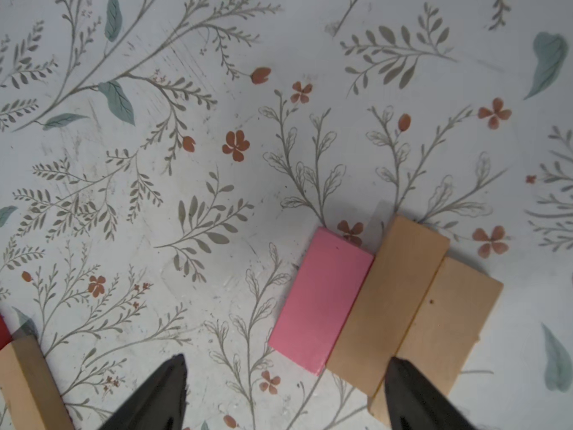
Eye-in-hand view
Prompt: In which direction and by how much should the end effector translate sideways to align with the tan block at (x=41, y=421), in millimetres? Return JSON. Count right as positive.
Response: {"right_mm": -157}

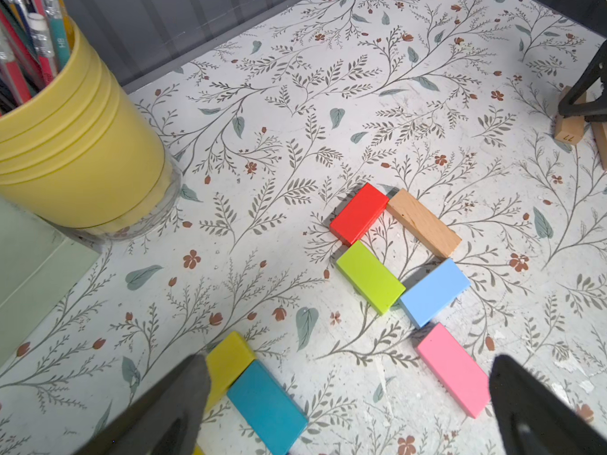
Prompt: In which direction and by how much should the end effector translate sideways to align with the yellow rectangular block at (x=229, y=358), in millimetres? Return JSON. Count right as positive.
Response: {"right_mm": -93}

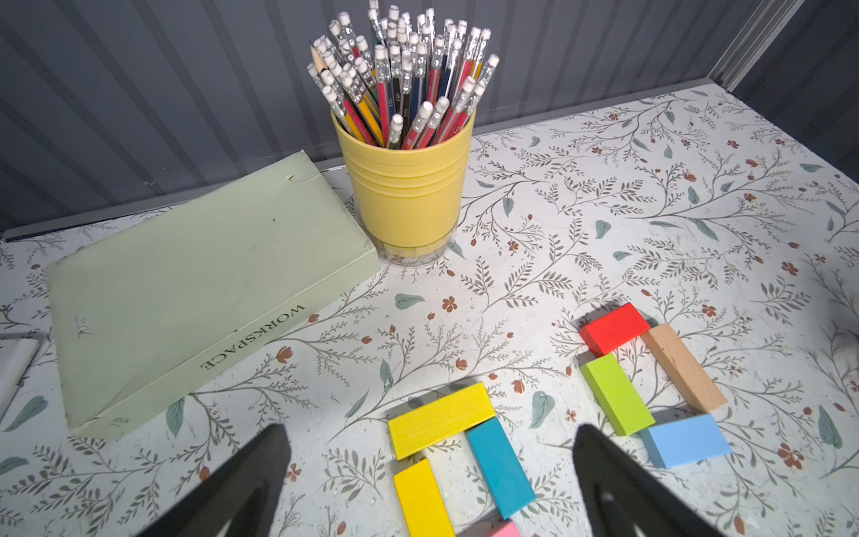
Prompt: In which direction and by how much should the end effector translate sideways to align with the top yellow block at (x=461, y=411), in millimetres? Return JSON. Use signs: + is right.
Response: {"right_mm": 28}

